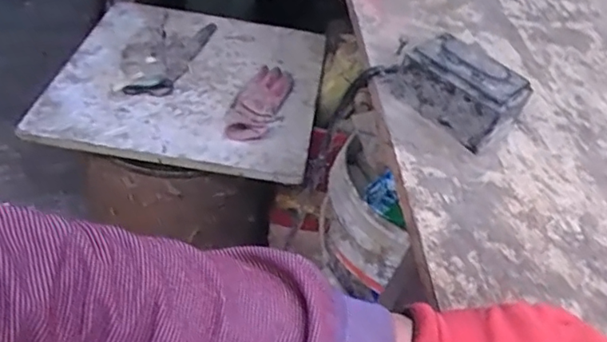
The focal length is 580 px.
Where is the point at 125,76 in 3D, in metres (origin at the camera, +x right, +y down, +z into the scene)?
(-0.309, -0.164, 1.002)

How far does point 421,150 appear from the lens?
53.6cm

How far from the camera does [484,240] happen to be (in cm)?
47.6

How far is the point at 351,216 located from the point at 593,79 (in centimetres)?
34.2

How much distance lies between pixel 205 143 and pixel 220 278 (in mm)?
648

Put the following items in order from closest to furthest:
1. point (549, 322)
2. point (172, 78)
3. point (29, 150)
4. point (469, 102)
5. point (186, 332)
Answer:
point (186, 332) < point (549, 322) < point (469, 102) < point (172, 78) < point (29, 150)

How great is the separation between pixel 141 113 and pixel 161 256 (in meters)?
0.69

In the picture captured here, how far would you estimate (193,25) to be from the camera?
3.813 ft

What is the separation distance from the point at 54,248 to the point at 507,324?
27.4 centimetres

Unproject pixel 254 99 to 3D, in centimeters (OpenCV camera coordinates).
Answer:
(-8.7, -12.7, 102.6)

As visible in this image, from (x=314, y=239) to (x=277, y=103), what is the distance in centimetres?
32.4

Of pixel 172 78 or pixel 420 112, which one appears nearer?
pixel 420 112

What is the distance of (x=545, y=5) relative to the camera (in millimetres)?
806

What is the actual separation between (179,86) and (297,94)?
0.715 feet

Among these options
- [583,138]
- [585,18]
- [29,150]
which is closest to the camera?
[583,138]

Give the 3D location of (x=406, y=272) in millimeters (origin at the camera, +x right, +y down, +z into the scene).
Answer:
(107, 105, 601)

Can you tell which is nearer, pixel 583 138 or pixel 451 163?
pixel 451 163

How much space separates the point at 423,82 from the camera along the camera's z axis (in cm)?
55.1

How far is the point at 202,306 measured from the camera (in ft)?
1.01

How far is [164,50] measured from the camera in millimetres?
1032

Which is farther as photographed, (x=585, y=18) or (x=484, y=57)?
(x=585, y=18)

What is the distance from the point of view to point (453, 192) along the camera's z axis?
51.0cm

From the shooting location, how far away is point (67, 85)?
0.97 meters
